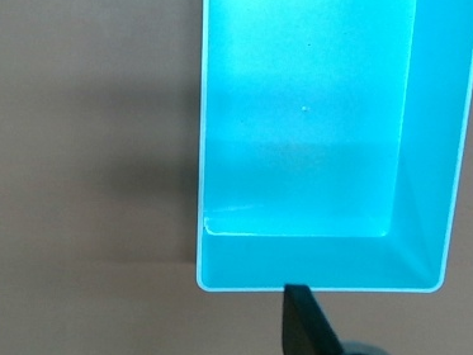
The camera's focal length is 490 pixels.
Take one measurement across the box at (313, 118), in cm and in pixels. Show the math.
Real size ≈ 25.7 cm
Opposite edges: (201, 116), (467, 123)
Size in pixels = √((467 − 201)² + (123 − 116)²) = 266 px
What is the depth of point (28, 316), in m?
0.595
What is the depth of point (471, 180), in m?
0.559
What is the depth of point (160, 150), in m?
0.551
